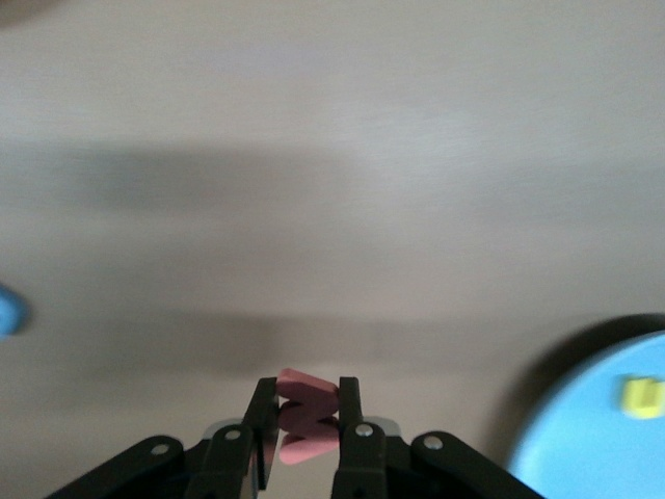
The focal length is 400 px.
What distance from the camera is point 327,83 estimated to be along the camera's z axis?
196 millimetres

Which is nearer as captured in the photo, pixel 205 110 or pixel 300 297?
pixel 205 110

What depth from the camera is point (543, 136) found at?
0.683ft

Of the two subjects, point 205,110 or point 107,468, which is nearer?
point 107,468

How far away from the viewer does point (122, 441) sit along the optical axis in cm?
22.7

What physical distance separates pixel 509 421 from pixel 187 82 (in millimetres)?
260

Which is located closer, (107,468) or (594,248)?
(107,468)

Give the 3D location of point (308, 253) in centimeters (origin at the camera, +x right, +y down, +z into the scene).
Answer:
(-1.4, 0.1, 21.2)

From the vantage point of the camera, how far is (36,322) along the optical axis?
0.210 metres

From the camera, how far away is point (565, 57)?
0.659 feet

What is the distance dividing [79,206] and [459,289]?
20.3 cm

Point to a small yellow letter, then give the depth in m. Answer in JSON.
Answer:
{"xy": [641, 395], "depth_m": 0.228}

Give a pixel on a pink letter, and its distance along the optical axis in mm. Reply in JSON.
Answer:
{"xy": [307, 417], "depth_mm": 143}

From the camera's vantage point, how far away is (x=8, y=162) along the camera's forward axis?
0.632 feet

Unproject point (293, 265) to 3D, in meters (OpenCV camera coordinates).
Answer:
(-0.022, 0.008, 0.213)

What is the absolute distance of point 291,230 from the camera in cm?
20.9

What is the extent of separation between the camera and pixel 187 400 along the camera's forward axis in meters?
0.225

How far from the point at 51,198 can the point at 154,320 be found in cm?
7.9

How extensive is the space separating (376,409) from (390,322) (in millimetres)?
54
